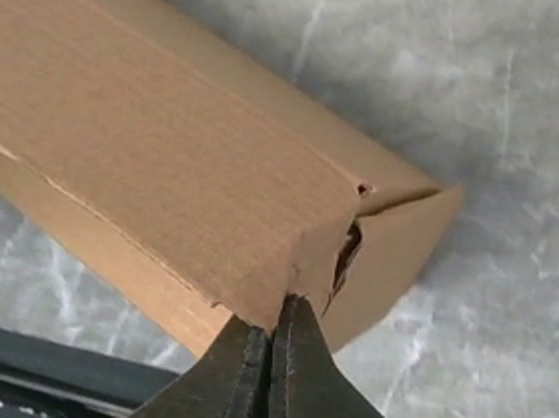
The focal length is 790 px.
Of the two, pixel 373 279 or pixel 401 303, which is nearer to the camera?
pixel 373 279

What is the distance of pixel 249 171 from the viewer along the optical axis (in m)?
0.16

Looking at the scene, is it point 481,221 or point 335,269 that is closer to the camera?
point 335,269

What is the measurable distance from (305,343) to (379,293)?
0.10m

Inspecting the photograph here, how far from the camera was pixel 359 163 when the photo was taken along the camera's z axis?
182 mm

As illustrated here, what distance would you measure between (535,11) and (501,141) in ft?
0.14

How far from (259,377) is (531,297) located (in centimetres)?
17.9

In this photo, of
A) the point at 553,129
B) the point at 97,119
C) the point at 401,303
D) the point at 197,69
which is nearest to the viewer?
the point at 97,119

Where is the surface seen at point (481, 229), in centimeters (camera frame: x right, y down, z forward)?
(6.8, 0.7, 26.1)

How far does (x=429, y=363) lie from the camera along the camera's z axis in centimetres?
27.7

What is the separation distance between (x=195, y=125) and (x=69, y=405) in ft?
0.71

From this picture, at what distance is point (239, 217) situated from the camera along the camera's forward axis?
15.0 cm

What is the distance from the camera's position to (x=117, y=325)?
1.060ft

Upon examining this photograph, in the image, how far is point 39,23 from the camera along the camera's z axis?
7.17 inches

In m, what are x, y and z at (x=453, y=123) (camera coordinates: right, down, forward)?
(0.057, -0.028, 0.258)

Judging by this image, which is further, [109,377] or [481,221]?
[109,377]

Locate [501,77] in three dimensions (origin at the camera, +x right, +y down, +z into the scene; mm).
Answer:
(71, -42, 249)

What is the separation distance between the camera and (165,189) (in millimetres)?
150

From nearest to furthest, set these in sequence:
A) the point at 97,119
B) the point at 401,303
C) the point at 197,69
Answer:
the point at 97,119 < the point at 197,69 < the point at 401,303

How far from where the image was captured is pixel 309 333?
0.12 m

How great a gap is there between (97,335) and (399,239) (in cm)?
17.1

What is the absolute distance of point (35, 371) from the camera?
0.35 m
